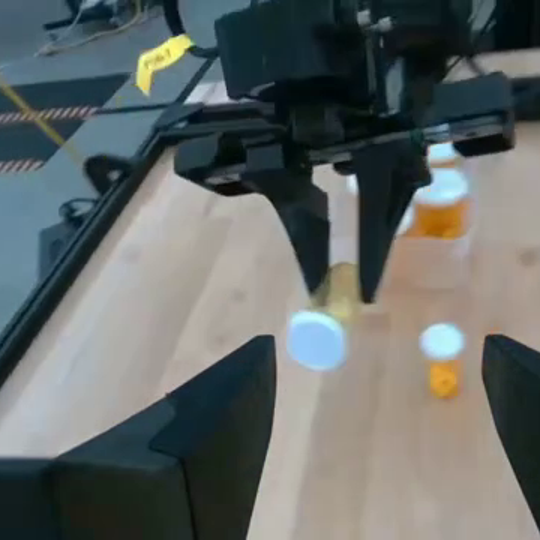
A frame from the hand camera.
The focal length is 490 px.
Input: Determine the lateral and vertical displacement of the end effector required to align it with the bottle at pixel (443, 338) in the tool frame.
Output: 5.7 centimeters to the right, then 9.1 centimeters down.
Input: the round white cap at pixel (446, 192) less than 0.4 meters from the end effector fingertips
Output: Yes.
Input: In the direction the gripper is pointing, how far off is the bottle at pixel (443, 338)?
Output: 18.7 centimeters.
